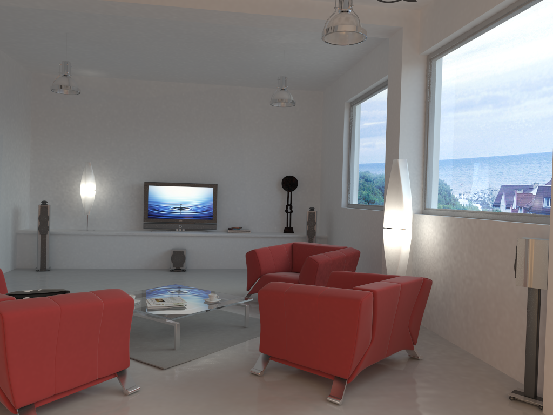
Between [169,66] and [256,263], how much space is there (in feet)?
13.3

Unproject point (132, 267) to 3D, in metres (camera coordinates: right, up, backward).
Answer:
(-2.58, -1.08, -8.57)

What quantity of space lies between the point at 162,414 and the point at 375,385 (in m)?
1.51

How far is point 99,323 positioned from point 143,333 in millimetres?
1603

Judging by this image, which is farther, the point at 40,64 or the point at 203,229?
the point at 203,229

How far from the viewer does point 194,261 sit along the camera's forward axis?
8.75 m

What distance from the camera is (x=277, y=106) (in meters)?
7.17

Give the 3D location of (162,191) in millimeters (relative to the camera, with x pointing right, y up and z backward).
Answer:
(-2130, 298, -8973)

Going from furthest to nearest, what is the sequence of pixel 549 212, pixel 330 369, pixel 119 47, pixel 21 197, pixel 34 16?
pixel 21 197
pixel 119 47
pixel 34 16
pixel 549 212
pixel 330 369

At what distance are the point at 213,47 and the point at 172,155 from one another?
2814 millimetres

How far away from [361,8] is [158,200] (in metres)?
5.26

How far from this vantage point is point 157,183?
895 cm

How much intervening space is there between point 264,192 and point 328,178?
1313 mm

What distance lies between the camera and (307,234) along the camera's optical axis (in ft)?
28.7

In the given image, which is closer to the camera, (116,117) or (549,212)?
(549,212)

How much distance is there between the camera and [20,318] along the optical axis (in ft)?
8.50

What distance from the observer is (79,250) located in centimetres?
842

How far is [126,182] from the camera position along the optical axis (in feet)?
29.8

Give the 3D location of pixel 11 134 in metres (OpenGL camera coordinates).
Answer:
(-4.37, 1.20, -7.91)

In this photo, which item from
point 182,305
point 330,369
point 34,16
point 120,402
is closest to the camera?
point 120,402

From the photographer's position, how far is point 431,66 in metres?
5.39

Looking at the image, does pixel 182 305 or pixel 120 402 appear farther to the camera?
pixel 182 305

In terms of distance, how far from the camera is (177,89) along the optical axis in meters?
9.21
